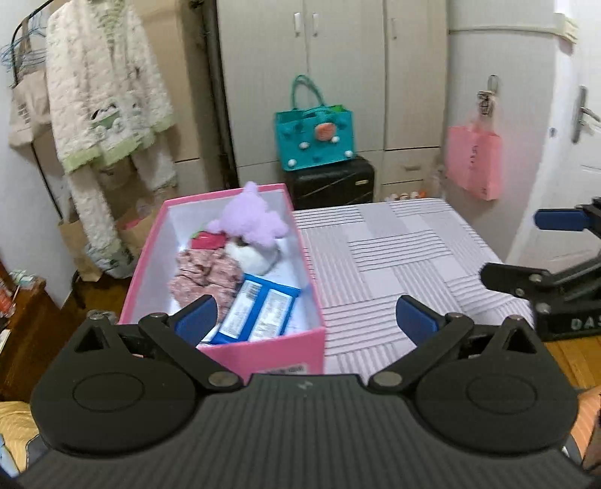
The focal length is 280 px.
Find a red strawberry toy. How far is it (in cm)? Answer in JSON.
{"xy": [207, 241], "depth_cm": 38.9}
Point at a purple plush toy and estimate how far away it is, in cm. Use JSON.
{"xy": [252, 222], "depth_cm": 38.0}
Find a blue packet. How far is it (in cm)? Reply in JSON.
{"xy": [259, 310], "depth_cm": 34.5}
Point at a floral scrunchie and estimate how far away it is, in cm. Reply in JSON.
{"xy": [203, 277], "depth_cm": 34.7}
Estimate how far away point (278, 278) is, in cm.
42.2
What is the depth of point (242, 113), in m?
1.044
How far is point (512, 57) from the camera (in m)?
0.657
